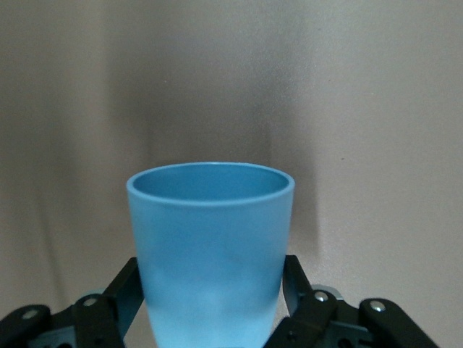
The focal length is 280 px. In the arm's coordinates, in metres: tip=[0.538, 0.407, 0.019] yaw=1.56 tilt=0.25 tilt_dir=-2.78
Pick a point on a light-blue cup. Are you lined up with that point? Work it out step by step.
Light-blue cup: at (211, 220)
Going straight down, the gripper lands at: (214, 277)
Error right in the picture ≈ 0.008 m
Error up in the picture ≈ 0.035 m
Picture right, in the arm's axes = (cos(yaw), sin(yaw)) = (cos(1.56), sin(1.56)) = (0.011, 1.000)
Picture up, in the arm's axes = (-sin(yaw), cos(yaw)) = (-1.000, 0.011)
Move = error right · picture right + error up · picture up = 0.008 · (0.011, 1.000) + 0.035 · (-1.000, 0.011) = (-0.035, 0.008) m
Target = tip + move = (0.538, 0.407) + (-0.035, 0.008) = (0.503, 0.415) m
Distance to move = √((-0.035)² + 0.008²) = 0.036 m
Lined up (within 0.02 m)? 0.036 ≥ 0.02, so no
